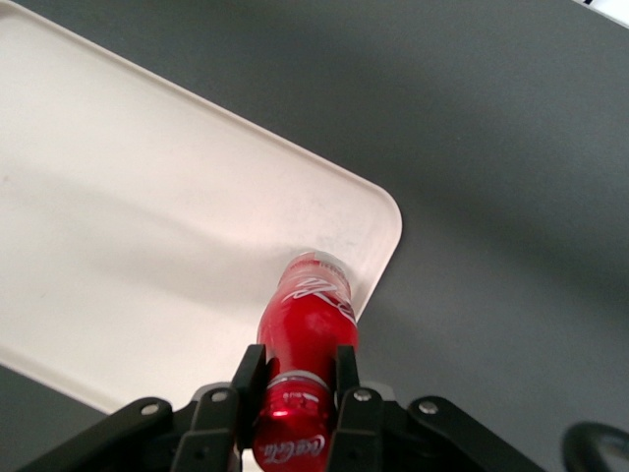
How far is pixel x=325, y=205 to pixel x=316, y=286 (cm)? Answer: 12.7 centimetres
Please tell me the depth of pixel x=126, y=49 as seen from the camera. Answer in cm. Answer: 30.0 centimetres
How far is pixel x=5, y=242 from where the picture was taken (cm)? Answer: 31.1 centimetres
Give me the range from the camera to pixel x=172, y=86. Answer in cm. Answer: 30.3 centimetres
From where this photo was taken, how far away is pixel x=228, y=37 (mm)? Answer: 301 millimetres
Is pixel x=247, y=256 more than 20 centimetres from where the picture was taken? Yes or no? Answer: Yes
